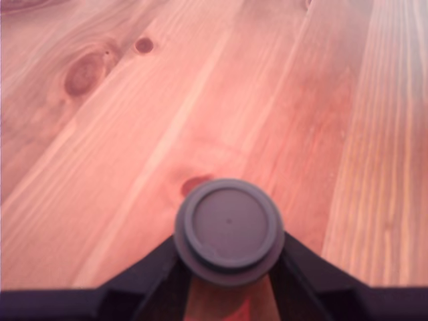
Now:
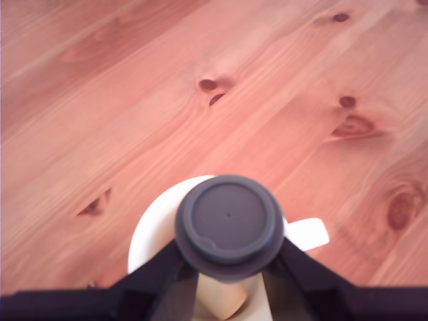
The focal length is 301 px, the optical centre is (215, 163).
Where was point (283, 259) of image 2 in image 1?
on the gripper
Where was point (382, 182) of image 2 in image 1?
[59, 49]
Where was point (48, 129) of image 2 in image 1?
out of view
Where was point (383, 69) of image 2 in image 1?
out of view
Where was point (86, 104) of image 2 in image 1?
out of view
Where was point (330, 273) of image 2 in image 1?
on the gripper
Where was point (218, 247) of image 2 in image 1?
moved
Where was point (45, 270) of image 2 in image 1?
out of view
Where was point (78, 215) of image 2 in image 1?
out of view
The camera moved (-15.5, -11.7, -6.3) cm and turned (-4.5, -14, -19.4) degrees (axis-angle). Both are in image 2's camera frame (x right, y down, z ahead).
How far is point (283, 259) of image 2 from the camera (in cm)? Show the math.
Match in image 1: it moves with the camera, so can't triangulate
Depth by eye ≈ 9.1 cm
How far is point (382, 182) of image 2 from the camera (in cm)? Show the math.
Match in image 1: (59, 49)
Lens distortion: small
With the camera's turn undone = (59, 49) rotated by (4.5, 14, 19.4) degrees = (185, -1)
Disparity in x = 185 − 382 = -197 px
Pixels from centre = 185 − 215 = -30 px
Depth = (focal length × move right − pixels from centre × move ahead) / disparity = (301 × (-15.5) − (-30) × (-6.3)) / (-197) = (-4665.5 − 189) / (-197) = -4854.5 / (-197) = 24.6 cm
